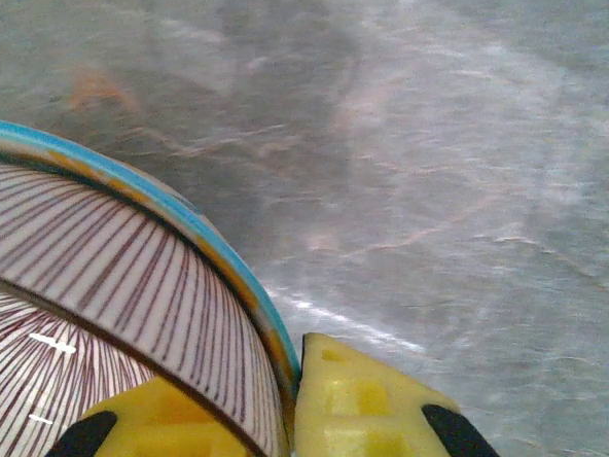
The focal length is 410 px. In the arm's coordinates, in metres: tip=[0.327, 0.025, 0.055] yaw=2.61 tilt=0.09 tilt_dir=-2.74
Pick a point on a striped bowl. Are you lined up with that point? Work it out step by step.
Striped bowl: at (81, 258)
Spot straight below the gripper: (280, 360)
Error right in the image ≈ -0.027 m
Error up in the image ≈ 0.042 m
Image right, in the arm's axes = (cos(yaw), sin(yaw)) = (cos(2.61), sin(2.61)) = (-0.862, 0.507)
Image up, in the arm's axes = (-sin(yaw), cos(yaw)) = (-0.507, -0.862)
Move = error right × image right + error up × image up = -0.027 × (-0.862, 0.507) + 0.042 × (-0.507, -0.862) = (0.002, -0.050) m
New position = tip + move = (0.327, 0.025) + (0.002, -0.050) = (0.329, -0.025) m
Distance to move = √(0.002² + (-0.050)²) = 0.050 m
Lined up (within 0.02 m)? 0.050 ≥ 0.02, so no
